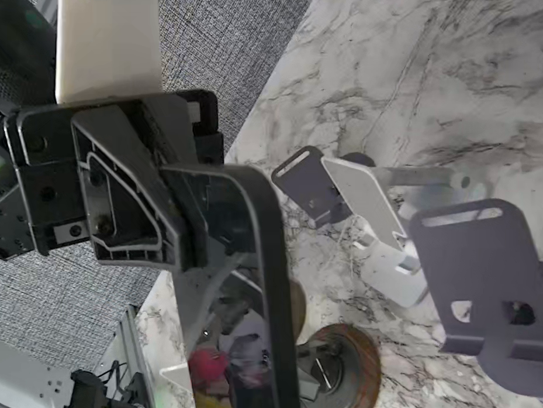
Relative to the surface at (x=231, y=275), the surface at (x=18, y=40) is further back by 0.091 meters.
The surface at (x=348, y=189) lies at roughly 0.339 meters from the camera.
In this image, the surface at (x=68, y=97) is behind the surface at (x=244, y=343) by roughly 0.050 meters.
Taking depth into account, the surface at (x=18, y=40) and the surface at (x=182, y=254) are 0.163 meters apart.
From the lens, the surface at (x=182, y=254) is about 0.128 meters away.
The z-distance from the camera to the surface at (x=218, y=219) is 0.111 meters.
